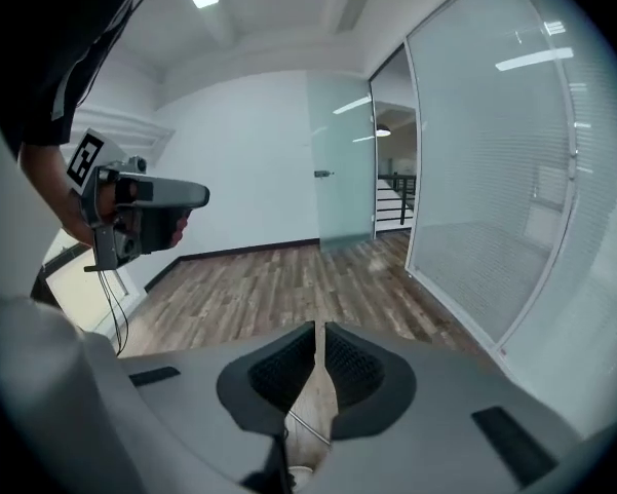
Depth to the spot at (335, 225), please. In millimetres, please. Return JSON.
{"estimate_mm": 2057}
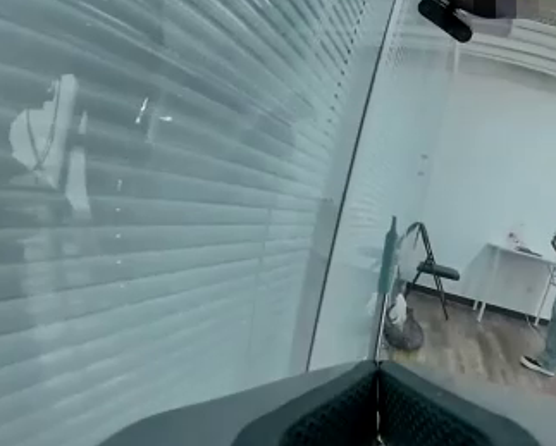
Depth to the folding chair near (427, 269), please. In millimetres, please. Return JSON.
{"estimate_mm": 1947}
